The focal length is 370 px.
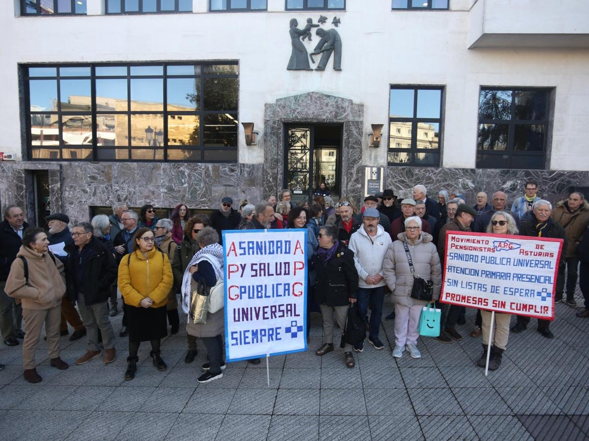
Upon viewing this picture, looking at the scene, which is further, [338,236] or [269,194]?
[269,194]

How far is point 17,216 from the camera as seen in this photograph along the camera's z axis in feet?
17.8

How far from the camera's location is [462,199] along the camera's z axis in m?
7.66

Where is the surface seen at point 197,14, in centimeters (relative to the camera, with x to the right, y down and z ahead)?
(-299, -636, 1146)

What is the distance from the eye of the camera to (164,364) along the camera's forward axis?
4.77 metres

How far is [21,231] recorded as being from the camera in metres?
5.74

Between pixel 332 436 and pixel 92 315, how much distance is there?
11.3ft

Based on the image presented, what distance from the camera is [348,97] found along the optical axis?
11418 millimetres

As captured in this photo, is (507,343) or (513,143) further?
(513,143)

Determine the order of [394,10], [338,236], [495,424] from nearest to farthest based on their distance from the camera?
1. [495,424]
2. [338,236]
3. [394,10]

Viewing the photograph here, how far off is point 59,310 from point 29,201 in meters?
9.95

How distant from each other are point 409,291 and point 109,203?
10727 millimetres

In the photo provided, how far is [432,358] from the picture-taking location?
16.4 feet

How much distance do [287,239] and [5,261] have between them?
417cm

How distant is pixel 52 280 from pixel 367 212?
4.12m

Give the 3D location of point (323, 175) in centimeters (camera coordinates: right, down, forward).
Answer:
(105, -163, 1362)

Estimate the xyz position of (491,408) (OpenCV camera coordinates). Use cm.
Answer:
(205, 195, 395)

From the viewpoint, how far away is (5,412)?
12.7ft

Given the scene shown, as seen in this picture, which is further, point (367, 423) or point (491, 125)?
point (491, 125)

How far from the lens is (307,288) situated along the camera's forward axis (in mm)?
4566

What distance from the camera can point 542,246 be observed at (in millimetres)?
4409

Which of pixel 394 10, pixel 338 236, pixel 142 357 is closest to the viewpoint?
pixel 142 357

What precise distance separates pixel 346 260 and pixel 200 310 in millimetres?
1882
